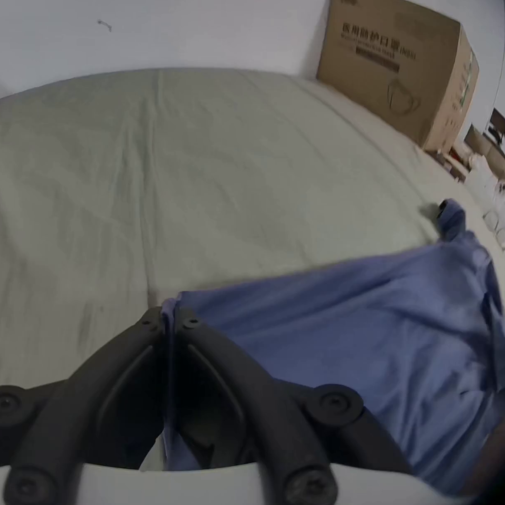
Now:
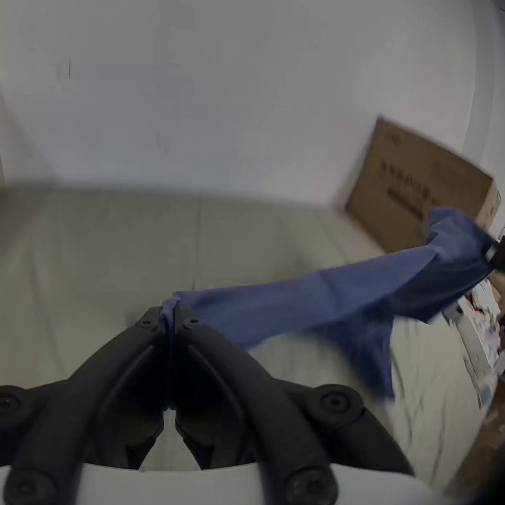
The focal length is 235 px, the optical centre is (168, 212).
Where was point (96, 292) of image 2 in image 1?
[44, 136]
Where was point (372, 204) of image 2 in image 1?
[342, 67]
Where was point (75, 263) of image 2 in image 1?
[23, 127]
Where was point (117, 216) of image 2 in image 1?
[67, 91]
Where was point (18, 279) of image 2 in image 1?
out of view
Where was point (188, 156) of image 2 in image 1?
[135, 33]
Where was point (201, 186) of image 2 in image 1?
[155, 62]
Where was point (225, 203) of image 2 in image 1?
[183, 68]
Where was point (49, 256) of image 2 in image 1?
out of view
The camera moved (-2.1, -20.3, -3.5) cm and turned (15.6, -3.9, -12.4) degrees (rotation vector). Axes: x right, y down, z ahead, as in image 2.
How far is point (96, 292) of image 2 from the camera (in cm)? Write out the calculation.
In image 1: (44, 136)
Lens distortion: too large to triangulate
Depth: about 39.2 cm
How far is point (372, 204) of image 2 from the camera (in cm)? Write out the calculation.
In image 1: (342, 67)
Lens distortion: too large to triangulate
Depth: about 77.8 cm
